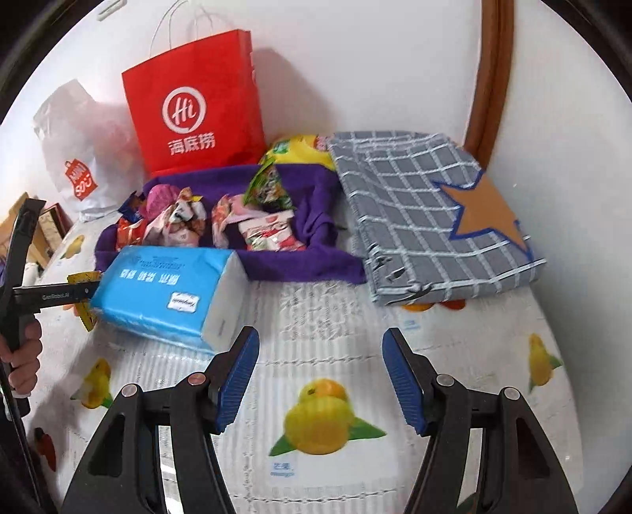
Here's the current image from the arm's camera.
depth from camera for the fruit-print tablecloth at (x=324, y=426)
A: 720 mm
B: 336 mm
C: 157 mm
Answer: C
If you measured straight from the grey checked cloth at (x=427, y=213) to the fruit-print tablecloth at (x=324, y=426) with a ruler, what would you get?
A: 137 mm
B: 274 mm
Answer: B
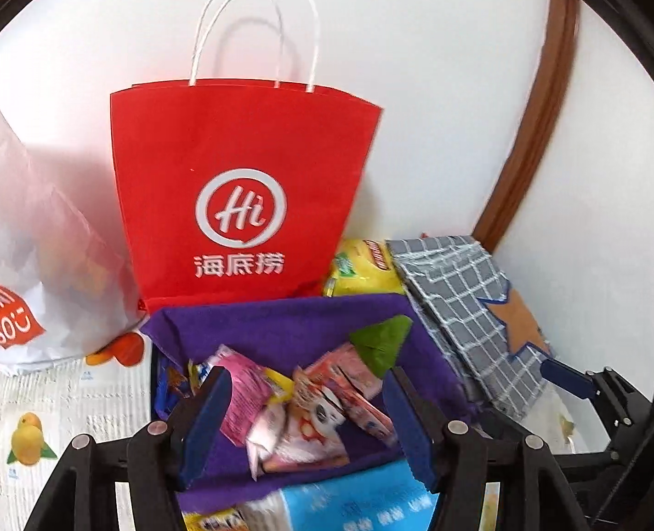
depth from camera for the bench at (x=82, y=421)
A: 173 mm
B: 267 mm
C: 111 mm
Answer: A
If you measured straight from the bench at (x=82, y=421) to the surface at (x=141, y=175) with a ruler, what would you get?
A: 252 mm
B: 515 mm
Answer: A
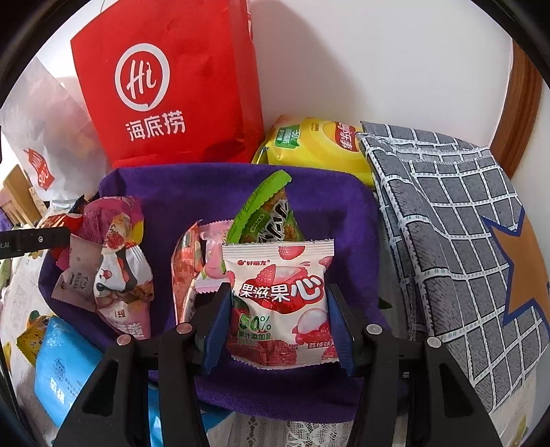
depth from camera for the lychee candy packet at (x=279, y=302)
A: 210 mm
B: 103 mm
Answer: B
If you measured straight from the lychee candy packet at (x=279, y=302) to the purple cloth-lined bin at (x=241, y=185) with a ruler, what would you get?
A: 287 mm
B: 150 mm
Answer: B
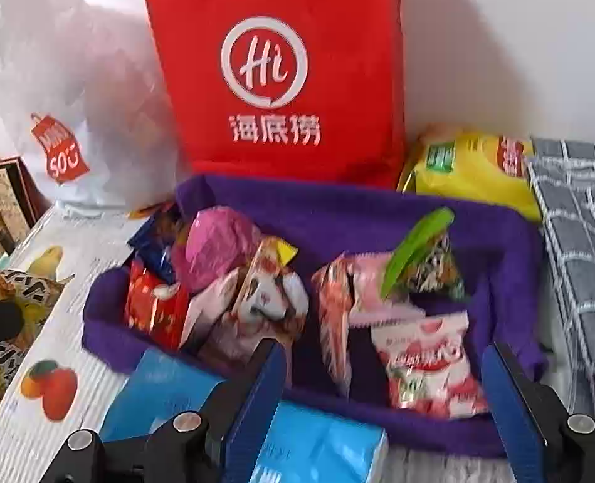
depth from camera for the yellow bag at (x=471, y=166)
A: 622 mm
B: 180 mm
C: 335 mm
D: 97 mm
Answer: C
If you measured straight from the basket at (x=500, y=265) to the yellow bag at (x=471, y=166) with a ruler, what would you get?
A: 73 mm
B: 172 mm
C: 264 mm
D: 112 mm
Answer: D
